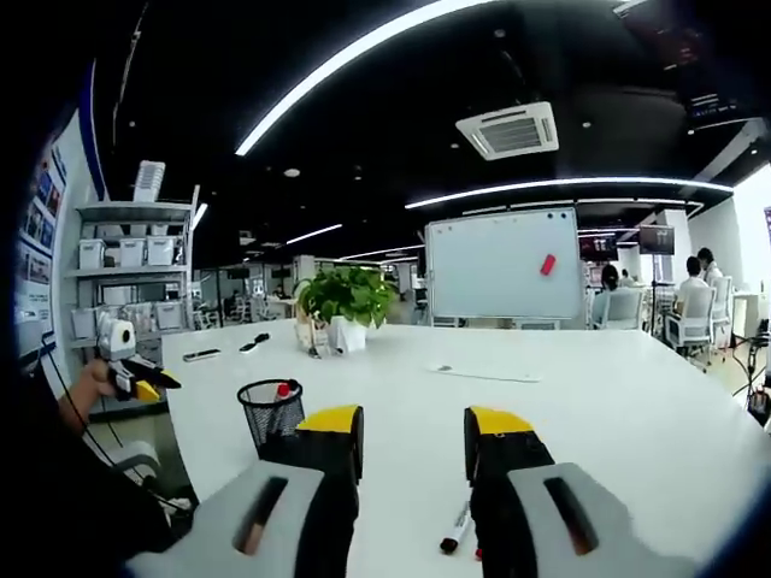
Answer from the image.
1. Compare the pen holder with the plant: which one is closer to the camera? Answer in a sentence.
Comparing the pen holder with the plant, the nearer to the camera is the pen holder.
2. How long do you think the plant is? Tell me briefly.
Along its longest axis, the plant measures 32.9 centimeters.
